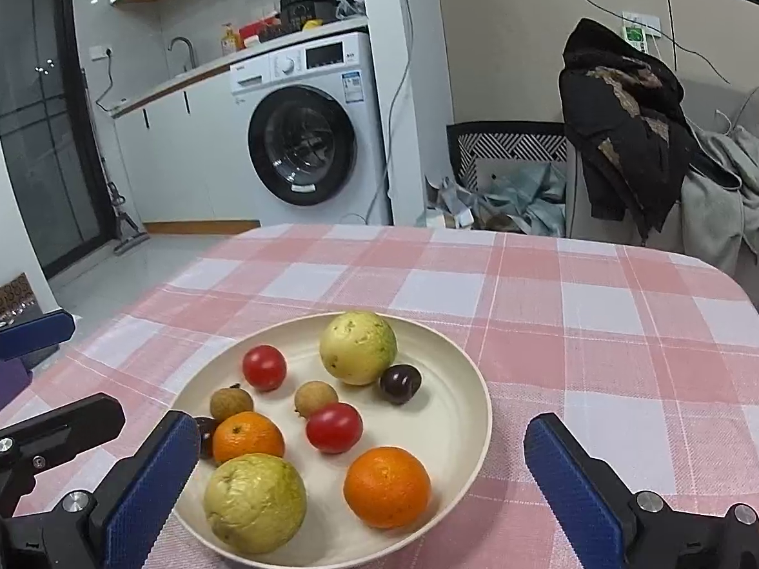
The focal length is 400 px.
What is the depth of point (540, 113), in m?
1.455
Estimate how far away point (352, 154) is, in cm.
131.0
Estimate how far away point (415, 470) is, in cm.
16.9
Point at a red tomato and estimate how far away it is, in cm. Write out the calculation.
Pixel: (335, 428)
Opposite edges: (311, 443), (359, 415)
Size in the image = sqrt((359 - 311)^2 + (443 - 415)^2) = 56 px
Actual size: about 3.1 cm
Distance = focal length * actual size / size in the image = 400 * 3.1 / 56 = 22.1 cm
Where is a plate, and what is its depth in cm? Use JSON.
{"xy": [445, 425], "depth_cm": 22.2}
